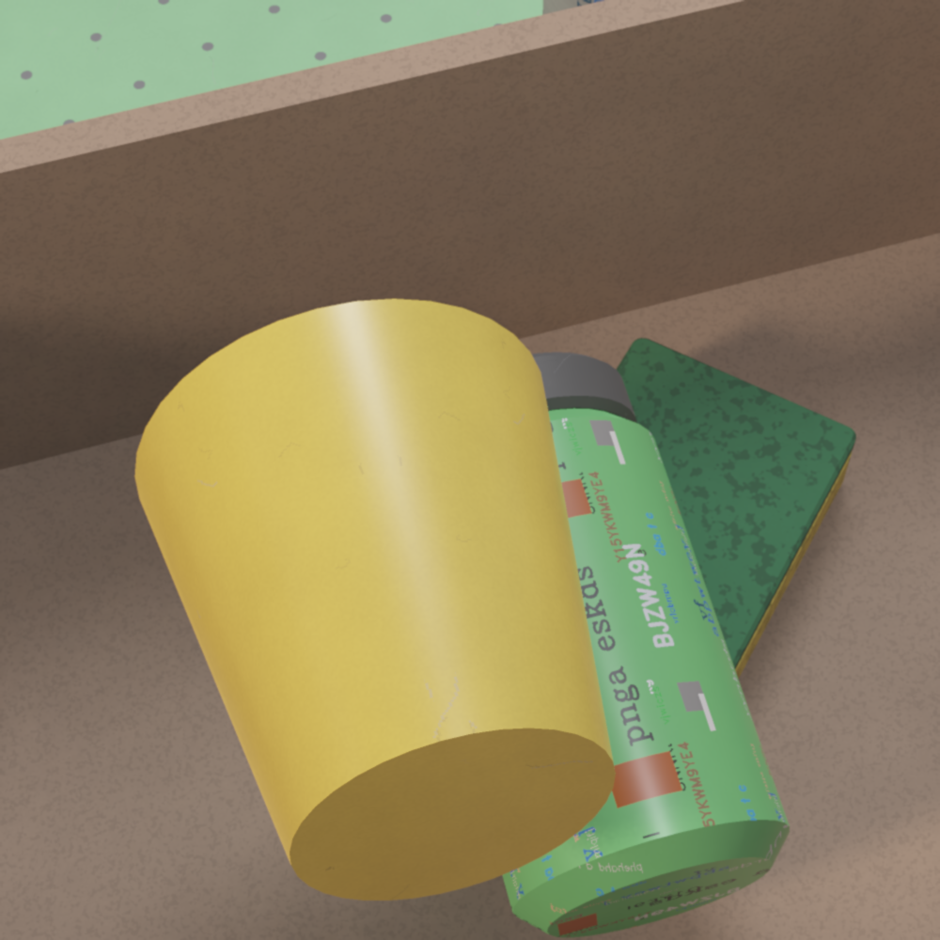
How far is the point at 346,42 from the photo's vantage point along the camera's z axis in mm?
600

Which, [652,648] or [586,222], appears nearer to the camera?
[652,648]

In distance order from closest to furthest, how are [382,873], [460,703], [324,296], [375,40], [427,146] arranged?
[460,703]
[382,873]
[427,146]
[324,296]
[375,40]

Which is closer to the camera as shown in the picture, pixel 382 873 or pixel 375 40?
pixel 382 873

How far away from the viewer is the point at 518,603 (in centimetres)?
33.0

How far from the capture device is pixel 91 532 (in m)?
0.507

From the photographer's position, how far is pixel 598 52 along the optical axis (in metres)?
0.444

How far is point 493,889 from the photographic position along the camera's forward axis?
0.454 meters

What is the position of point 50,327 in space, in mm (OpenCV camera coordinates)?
(-106, -36, 472)

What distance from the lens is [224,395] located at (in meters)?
0.350

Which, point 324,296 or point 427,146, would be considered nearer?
point 427,146

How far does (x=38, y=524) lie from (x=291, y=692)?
0.670ft

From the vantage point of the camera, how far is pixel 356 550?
1.079 feet

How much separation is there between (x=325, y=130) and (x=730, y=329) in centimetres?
15.1

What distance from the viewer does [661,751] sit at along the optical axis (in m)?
0.388

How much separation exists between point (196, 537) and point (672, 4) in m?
0.183

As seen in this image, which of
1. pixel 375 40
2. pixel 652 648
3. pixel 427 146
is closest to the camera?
pixel 652 648

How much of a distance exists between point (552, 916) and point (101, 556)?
17.4 centimetres

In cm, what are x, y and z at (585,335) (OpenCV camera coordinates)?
(3.3, -3.9, 53.7)

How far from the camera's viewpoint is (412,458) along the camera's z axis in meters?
0.338

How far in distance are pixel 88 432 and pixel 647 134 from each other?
17.2 cm

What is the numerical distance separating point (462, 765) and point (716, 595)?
0.526ft

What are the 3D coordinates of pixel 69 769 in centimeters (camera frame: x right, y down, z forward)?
(-10.1, 7.5, 47.2)
